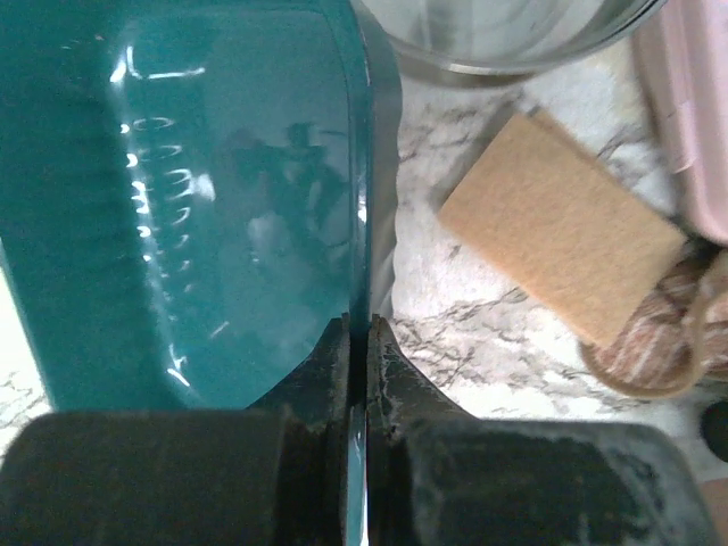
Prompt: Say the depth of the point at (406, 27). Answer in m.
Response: 0.331 metres

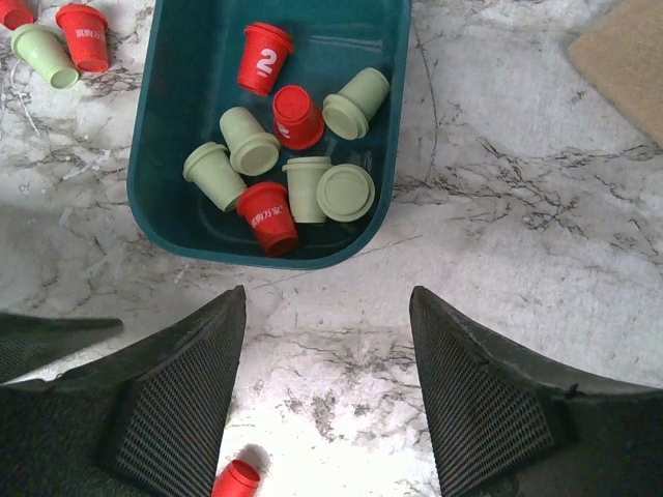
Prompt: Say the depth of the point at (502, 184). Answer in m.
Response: 0.282 metres

